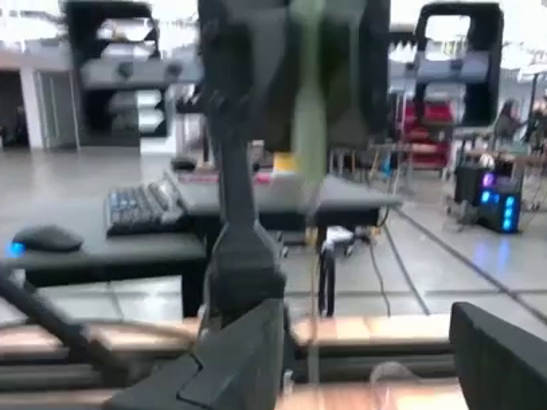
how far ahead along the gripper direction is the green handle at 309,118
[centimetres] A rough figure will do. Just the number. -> 5
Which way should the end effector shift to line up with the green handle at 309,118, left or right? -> left
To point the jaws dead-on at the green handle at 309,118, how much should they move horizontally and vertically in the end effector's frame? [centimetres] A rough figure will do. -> left 2 and up 4
